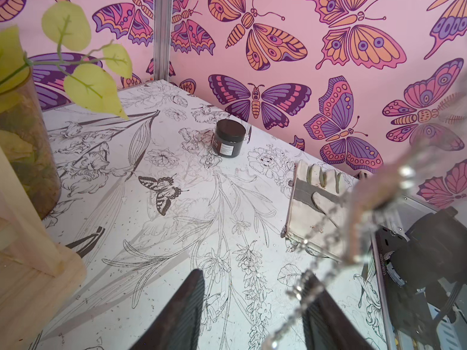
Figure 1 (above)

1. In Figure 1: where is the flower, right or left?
left
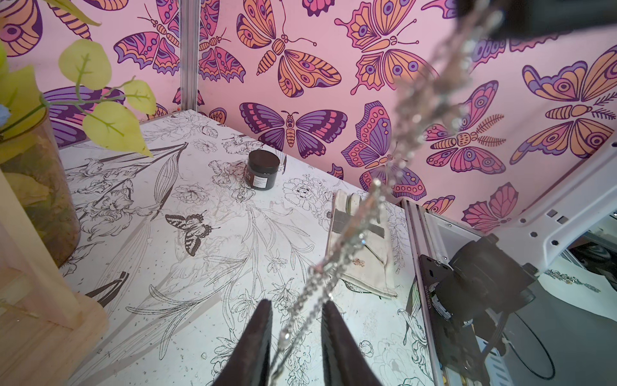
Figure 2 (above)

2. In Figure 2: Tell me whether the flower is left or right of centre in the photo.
left
